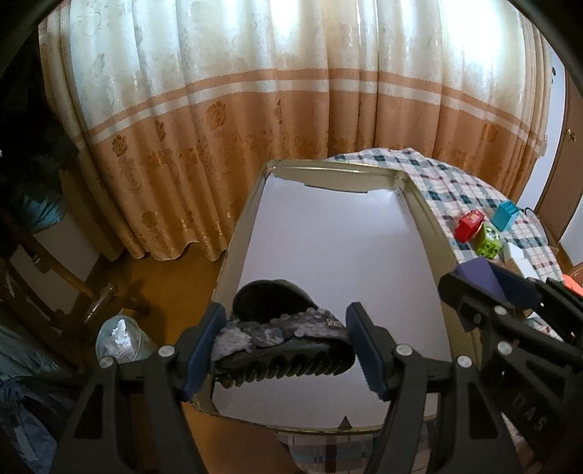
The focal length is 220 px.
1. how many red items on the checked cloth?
Just one.
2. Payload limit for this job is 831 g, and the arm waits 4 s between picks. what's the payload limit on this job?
The payload limit is 831 g.
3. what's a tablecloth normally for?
It covers a table to protect the surface or make it look nicer.
4. Depth estimate for pixel x=311, y=415, please. (in cm) A rough figure will do. Just the number.
12
5. Length of the straight line joining the tray at pixel x=423, y=219 and the spot at pixel x=281, y=328? (in cm) A rough figure will do. Just the number.
21
6. What distance separates the tray at pixel x=423, y=219 from the camera? (in cm) A rough figure will do. Just the number.
22
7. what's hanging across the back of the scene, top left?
It's a brown and cream patterned curtain.
